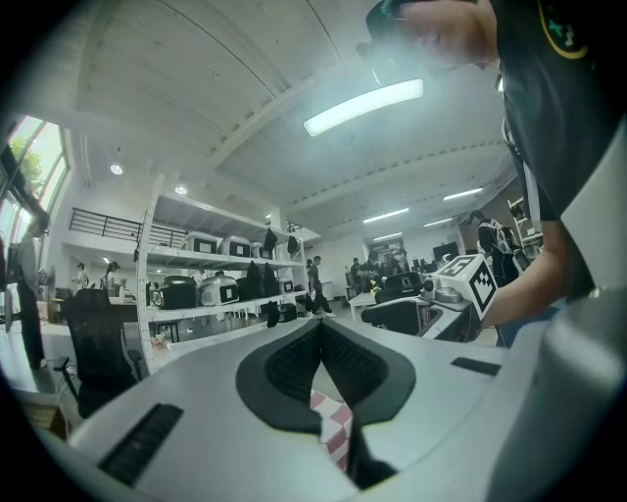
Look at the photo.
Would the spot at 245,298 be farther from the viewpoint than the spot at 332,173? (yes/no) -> no
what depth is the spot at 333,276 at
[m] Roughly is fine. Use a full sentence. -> From the lens, the spot at 333,276 is about 5.3 m away.
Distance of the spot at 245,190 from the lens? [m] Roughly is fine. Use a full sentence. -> Relative to the camera, the spot at 245,190 sits at a depth of 2.2 m.
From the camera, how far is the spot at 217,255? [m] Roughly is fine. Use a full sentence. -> The camera is separated from the spot at 217,255 by 1.1 m.
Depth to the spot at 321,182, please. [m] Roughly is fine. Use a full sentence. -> The camera is separated from the spot at 321,182 by 2.7 m.
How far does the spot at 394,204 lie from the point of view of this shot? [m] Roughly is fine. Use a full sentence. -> The estimated depth of the spot at 394,204 from the camera is 3.9 m.
